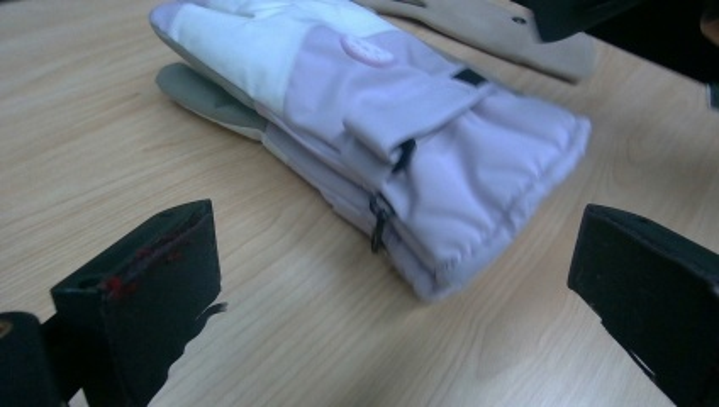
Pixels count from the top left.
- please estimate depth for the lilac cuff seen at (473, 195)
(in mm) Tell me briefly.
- The z-distance from the camera to the lilac cuff seen at (473, 195) is 146 millimetres.
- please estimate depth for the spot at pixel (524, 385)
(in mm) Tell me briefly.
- The z-distance from the camera to the spot at pixel (524, 385) is 164 millimetres.
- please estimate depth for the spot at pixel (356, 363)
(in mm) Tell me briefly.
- The z-distance from the camera to the spot at pixel (356, 363) is 164 millimetres.
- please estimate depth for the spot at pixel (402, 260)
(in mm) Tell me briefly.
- The z-distance from the camera to the spot at pixel (402, 260) is 169 millimetres.
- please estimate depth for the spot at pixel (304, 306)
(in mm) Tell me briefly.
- The z-distance from the camera to the spot at pixel (304, 306) is 178 millimetres.
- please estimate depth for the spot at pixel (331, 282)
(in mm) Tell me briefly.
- The z-distance from the camera to the spot at pixel (331, 282) is 187 millimetres.
